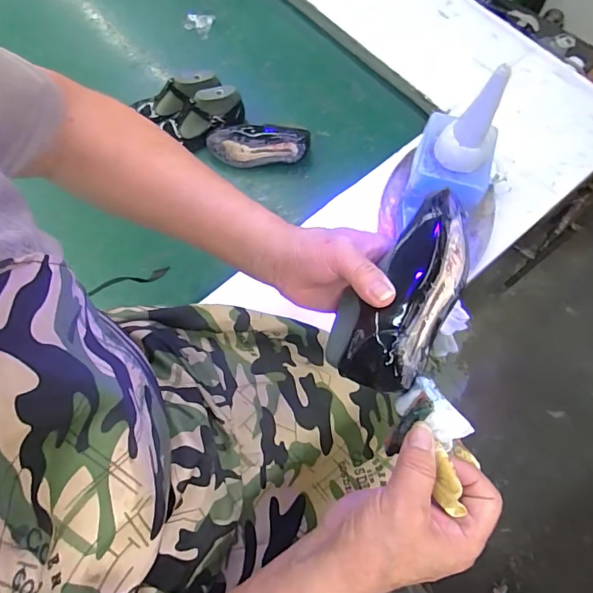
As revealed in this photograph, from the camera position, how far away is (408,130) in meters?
0.82

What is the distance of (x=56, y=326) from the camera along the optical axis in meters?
0.26

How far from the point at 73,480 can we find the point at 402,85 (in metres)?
0.87

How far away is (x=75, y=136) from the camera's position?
36.3 centimetres

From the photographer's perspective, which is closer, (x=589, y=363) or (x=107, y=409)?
(x=107, y=409)

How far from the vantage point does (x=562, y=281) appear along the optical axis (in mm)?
1493

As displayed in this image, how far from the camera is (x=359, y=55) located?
2.988 ft

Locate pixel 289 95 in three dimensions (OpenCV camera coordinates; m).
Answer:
(-0.013, -0.398, 0.885)

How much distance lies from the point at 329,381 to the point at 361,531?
24.9 cm

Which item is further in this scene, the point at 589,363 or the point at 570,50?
the point at 589,363

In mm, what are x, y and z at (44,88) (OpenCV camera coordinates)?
(-183, -150, 324)

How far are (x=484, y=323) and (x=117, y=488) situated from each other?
1.41 meters

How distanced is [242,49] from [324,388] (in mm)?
770

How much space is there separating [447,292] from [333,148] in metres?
0.55

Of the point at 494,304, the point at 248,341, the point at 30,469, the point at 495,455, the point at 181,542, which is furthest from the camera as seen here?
the point at 494,304

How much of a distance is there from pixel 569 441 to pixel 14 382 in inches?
59.17

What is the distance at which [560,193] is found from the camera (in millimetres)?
750

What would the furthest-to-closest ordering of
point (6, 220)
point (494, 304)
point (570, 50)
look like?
1. point (494, 304)
2. point (570, 50)
3. point (6, 220)

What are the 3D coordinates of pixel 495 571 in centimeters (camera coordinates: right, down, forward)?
(56.0, 77.2, 125.7)

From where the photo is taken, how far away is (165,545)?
1.275 ft

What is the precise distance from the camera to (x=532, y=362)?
55.49 inches

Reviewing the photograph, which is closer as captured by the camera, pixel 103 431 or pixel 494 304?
pixel 103 431

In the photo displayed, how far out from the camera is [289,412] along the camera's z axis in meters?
0.50
